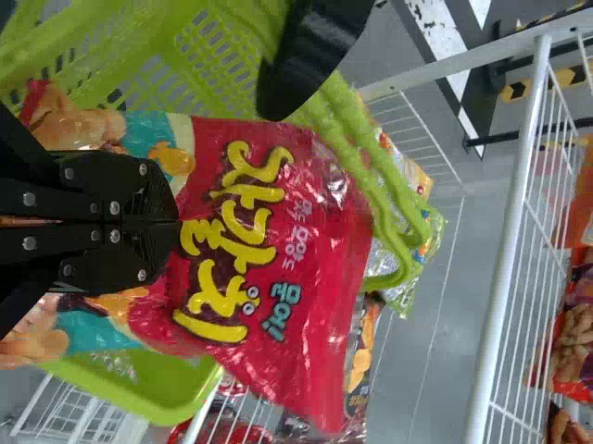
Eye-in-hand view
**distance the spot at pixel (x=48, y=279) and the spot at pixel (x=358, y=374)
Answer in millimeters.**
roughly 440 mm

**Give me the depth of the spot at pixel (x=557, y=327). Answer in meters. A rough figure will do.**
Roughly 0.36 m.

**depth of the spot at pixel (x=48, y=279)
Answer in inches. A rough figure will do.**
Somewhere near 4 in.

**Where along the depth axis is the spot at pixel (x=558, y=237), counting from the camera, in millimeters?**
Looks like 405 mm.

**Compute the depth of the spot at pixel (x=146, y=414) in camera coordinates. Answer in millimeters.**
281 mm, roughly.

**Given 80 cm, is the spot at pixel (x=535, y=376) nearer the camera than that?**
yes

